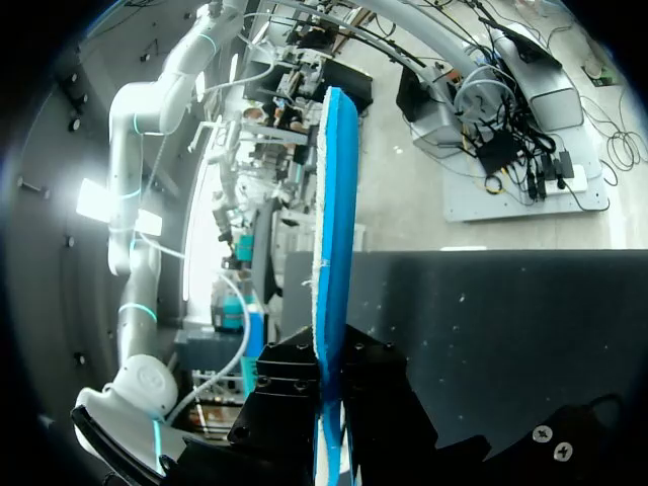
Give me the depth of the spot at (x=177, y=192).
=> That's 400.4 cm.
Say the depth of the spot at (x=410, y=237).
=> Its depth is about 119.7 cm.
Depth of the spot at (x=451, y=137) from the viewer?
=> It's 69.3 cm away.
Need the closer of the spot at (x=419, y=240) and the spot at (x=267, y=284) to the camera.
=> It looks like the spot at (x=419, y=240) is nearer.
I need to know if the spot at (x=174, y=148) is closer than 240 cm to the camera.
=> No
need distance the spot at (x=451, y=137) to the spot at (x=435, y=304)
=> ~81.8 cm
Find the distance between the spot at (x=435, y=304) and the camera.
=> The depth is 19.3 cm.
Give the 3D distance separating the spot at (x=174, y=148) and the spot at (x=267, y=284).
=> I get 443.9 cm.
